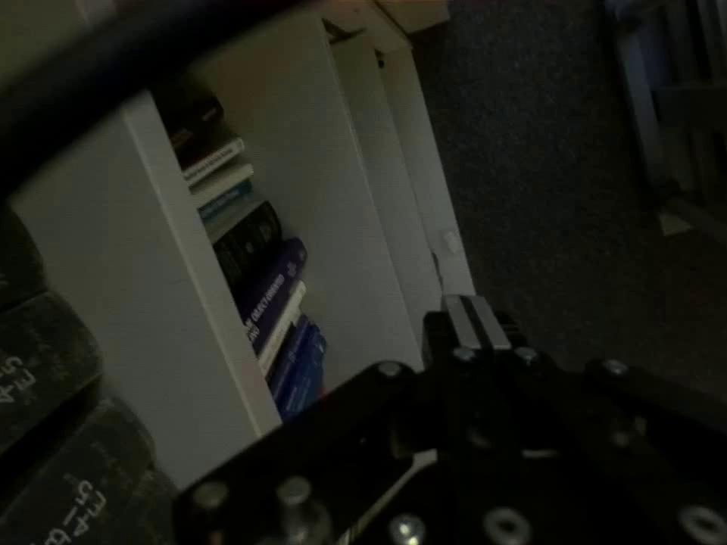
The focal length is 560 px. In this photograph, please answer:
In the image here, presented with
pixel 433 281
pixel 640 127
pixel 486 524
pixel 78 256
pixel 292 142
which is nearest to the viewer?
pixel 486 524

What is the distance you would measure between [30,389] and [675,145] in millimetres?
1275

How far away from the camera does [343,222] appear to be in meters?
0.648

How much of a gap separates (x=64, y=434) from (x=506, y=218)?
1.306m

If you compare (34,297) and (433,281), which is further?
(433,281)

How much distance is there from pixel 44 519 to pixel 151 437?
52 millimetres

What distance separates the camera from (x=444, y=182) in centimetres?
134.7

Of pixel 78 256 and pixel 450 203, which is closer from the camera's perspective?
pixel 78 256

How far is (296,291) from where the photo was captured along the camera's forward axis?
639 mm

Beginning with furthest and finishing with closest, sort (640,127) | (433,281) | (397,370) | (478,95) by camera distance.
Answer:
(478,95), (640,127), (433,281), (397,370)

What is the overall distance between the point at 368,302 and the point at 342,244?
79mm

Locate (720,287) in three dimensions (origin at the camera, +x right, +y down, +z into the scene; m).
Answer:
(0.901, 0.037, 1.376)

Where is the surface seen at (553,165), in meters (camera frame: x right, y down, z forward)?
(0.473, -0.268, 1.369)

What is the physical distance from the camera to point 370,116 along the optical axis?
0.948m

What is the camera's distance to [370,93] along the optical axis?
93.5 cm

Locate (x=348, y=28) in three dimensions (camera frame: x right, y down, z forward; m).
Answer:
(-0.024, -0.396, 0.899)

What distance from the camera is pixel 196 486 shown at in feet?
0.295

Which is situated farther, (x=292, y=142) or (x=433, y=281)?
(x=433, y=281)

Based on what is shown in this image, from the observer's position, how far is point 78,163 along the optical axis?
235mm

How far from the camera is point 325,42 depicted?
1.954 ft

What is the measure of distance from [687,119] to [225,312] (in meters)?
1.040

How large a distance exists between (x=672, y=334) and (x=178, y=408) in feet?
4.897

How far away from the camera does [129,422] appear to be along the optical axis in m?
0.269
